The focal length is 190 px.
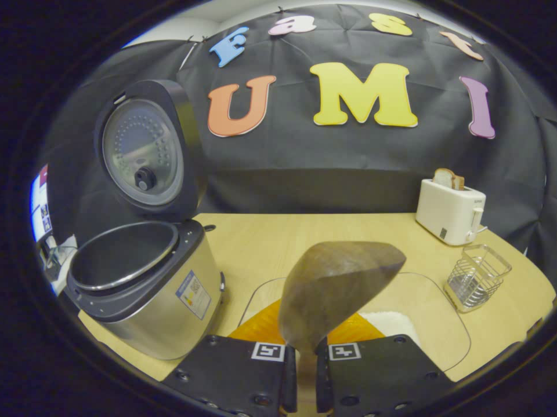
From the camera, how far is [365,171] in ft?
1.914

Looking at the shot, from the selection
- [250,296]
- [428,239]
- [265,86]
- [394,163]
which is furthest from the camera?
[265,86]

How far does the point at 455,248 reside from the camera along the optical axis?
0.316 metres

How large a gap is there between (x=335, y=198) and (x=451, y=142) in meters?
0.503

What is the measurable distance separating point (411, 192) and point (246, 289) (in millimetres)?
612

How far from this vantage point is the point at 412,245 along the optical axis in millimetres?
373

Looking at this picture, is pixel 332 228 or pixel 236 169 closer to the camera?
pixel 332 228

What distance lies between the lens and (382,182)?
0.575m

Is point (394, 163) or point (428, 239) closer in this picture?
point (428, 239)

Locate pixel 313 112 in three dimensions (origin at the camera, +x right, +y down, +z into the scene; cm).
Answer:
(11.1, -39.3, 59.9)

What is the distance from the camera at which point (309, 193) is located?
0.692 meters

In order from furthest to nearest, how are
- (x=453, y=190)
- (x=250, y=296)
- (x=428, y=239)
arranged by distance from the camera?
(x=428, y=239) > (x=453, y=190) > (x=250, y=296)

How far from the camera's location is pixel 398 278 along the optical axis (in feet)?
0.876

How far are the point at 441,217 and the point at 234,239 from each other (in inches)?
22.73

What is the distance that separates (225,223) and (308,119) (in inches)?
20.03

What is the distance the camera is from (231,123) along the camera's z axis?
72.4 centimetres

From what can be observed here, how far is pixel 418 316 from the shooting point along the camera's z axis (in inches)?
6.69

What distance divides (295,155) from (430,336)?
0.684 m

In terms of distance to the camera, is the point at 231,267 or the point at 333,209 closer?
the point at 231,267

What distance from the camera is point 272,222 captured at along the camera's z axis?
621 millimetres

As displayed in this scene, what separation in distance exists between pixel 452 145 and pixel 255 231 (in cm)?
74.2

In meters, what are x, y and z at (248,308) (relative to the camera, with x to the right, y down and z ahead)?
(-0.050, 0.169, 0.249)

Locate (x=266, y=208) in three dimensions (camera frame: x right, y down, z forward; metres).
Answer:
(-0.051, 0.000, 0.788)
